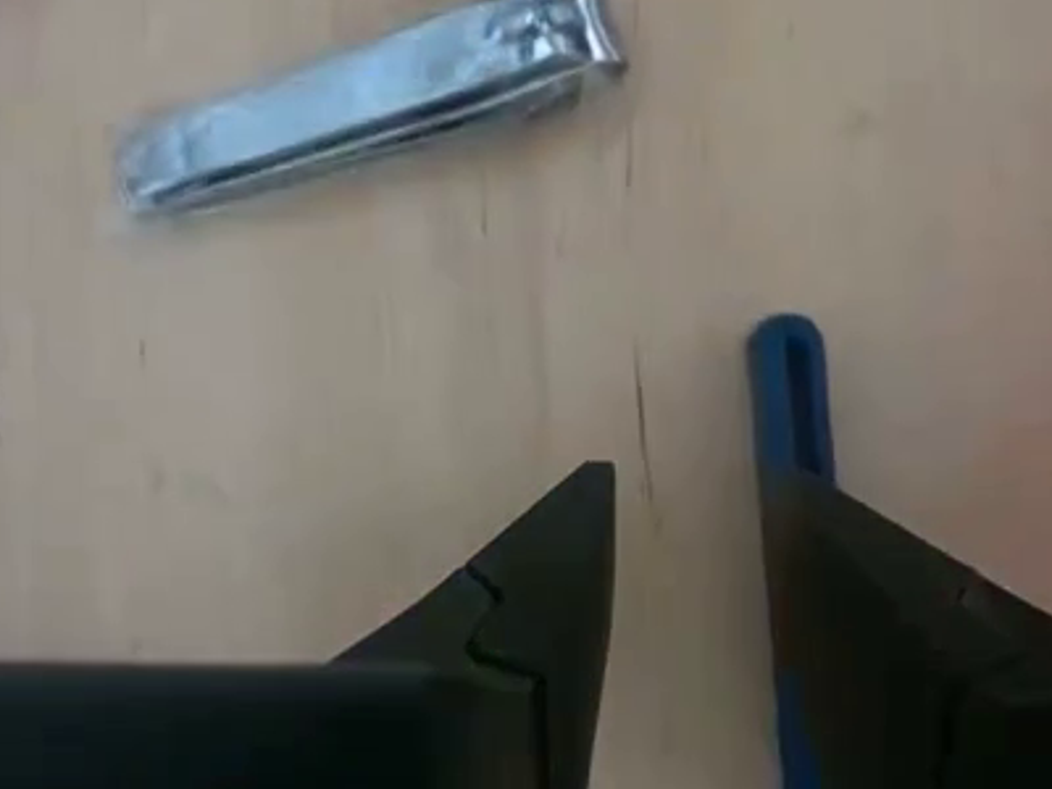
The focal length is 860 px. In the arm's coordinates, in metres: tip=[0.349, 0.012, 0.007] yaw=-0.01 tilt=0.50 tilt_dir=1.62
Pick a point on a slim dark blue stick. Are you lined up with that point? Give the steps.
Slim dark blue stick: pixel (790, 385)
Going straight down, the gripper lands at: (699, 493)
Offset right in the image ≈ 0.013 m
Offset up in the image ≈ 0.016 m
Image right, in the arm's axes = (cos(yaw), sin(yaw)) = (cos(-0.01), sin(-0.01)) = (1.000, -0.010)
Image up, in the arm's axes = (-sin(yaw), cos(yaw)) = (0.010, 1.000)
Move = offset right * image right + offset up * image up = 0.013 * (1.000, -0.010) + 0.016 * (0.010, 1.000) = (0.013, 0.016) m
Target = tip + move = (0.349, 0.012) + (0.013, 0.016) = (0.362, 0.028) m
Distance to move = sqrt(0.013^2 + 0.016^2) = 0.021 m
Lined up (within 0.02 m)? 0.021 >= 0.02, so no
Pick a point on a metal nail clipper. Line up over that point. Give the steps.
Metal nail clipper: pixel (372, 95)
Going straight down, the gripper lands at: (699, 493)
Offset right in the image ≈ -0.048 m
Offset up in the image ≈ 0.058 m
Image right, in the arm's axes = (cos(yaw), sin(yaw)) = (cos(-0.01), sin(-0.01)) = (1.000, -0.010)
Image up, in the arm's axes = (-sin(yaw), cos(yaw)) = (0.010, 1.000)
Move = offset right * image right + offset up * image up = -0.048 * (1.000, -0.010) + 0.058 * (0.010, 1.000) = (-0.047, 0.058) m
Target = tip + move = (0.349, 0.012) + (-0.047, 0.058) = (0.302, 0.070) m
Distance to move = sqrt((-0.047)^2 + 0.058^2) = 0.075 m
Lined up before the move (within 0.02 m)? 0.075 >= 0.02, so no
